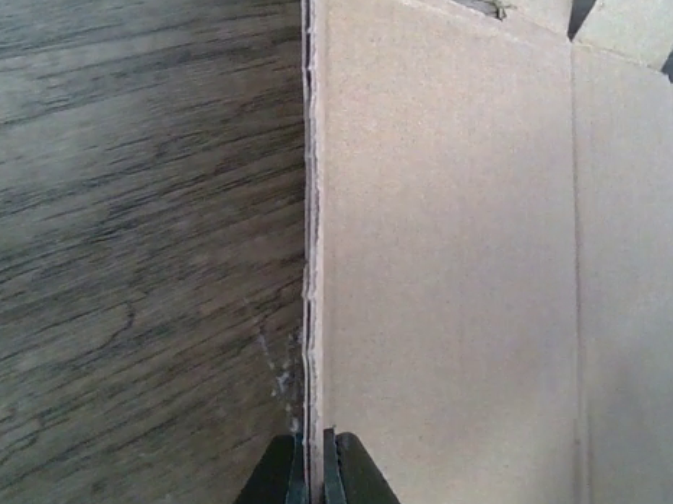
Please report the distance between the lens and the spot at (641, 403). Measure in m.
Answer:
0.186 m.
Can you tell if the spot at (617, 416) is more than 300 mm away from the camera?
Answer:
No.
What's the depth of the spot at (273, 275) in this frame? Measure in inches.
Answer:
5.1 in.
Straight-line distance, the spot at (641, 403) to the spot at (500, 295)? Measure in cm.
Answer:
6.9 cm.
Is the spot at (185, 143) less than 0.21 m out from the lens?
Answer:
Yes.
